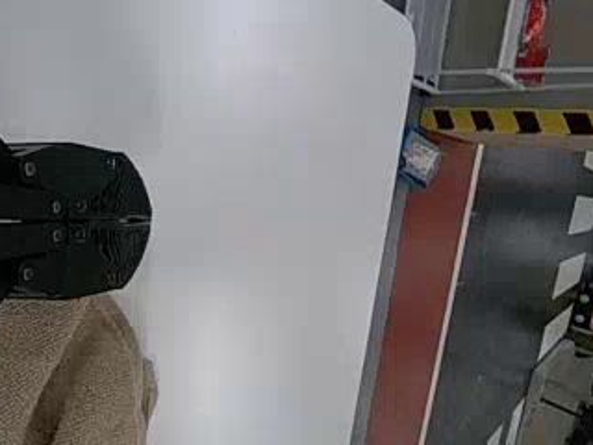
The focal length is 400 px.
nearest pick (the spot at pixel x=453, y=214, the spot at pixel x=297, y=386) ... spot at pixel x=297, y=386
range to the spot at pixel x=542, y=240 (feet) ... 15
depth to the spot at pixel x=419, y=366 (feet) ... 9
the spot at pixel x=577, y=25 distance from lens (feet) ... 5
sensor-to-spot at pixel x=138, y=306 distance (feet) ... 1
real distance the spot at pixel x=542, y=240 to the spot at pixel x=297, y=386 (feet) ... 16
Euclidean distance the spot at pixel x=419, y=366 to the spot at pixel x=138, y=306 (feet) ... 9
